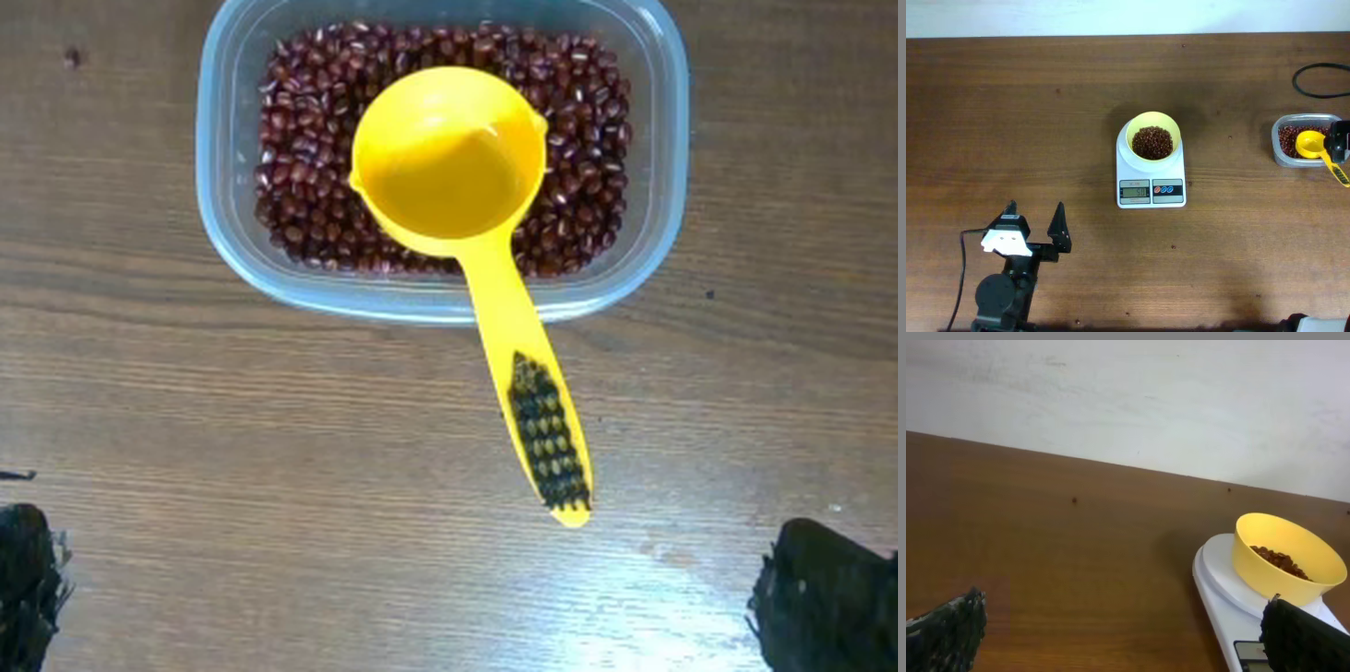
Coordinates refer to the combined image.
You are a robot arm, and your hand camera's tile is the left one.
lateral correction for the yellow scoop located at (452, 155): Right
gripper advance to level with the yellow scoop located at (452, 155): 182 mm
